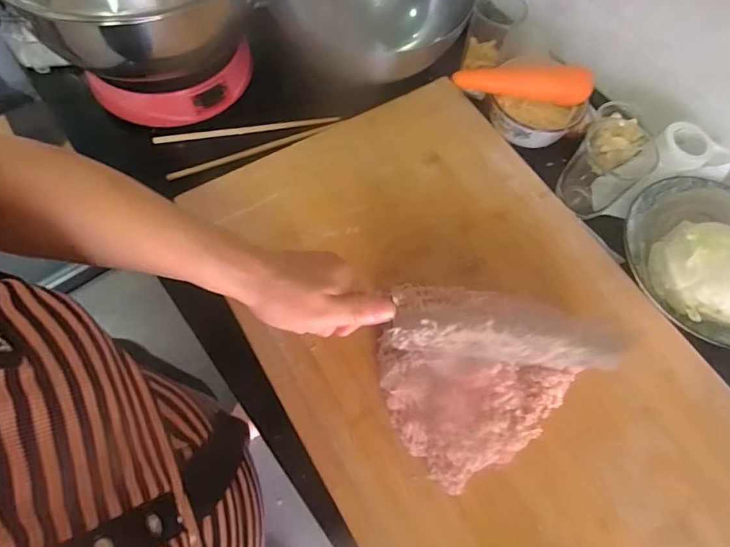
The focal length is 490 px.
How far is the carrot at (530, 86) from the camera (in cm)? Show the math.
Edges: (452, 75), (593, 90)
Actual span ≈ 17.6 cm
Span in pixels = √((593 - 452)² + (90 - 75)²) = 142 px
Depth = focal length × actual span / span in pixels = 490 × 17.6 / 142 = 60.7 cm
